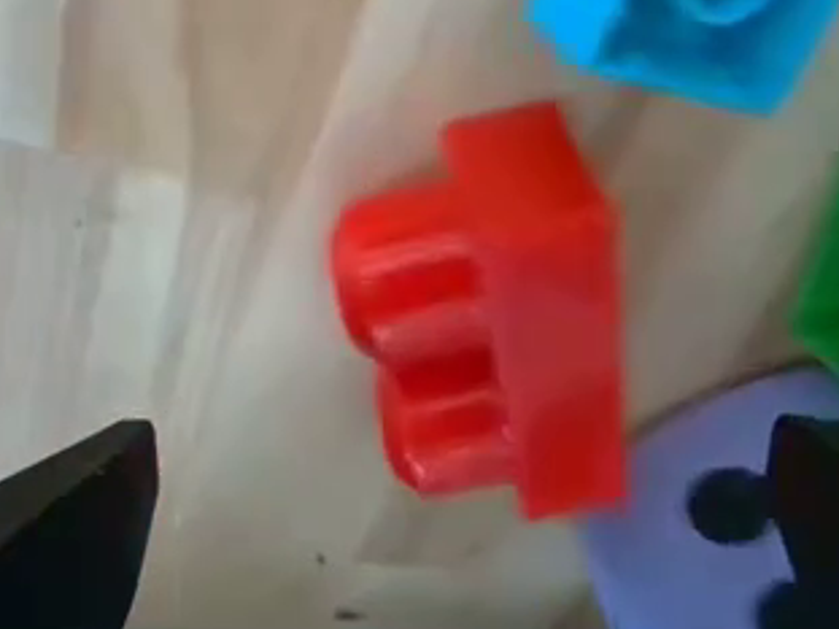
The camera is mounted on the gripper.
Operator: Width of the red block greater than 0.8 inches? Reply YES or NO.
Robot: YES
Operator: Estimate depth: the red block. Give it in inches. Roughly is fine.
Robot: 5 inches
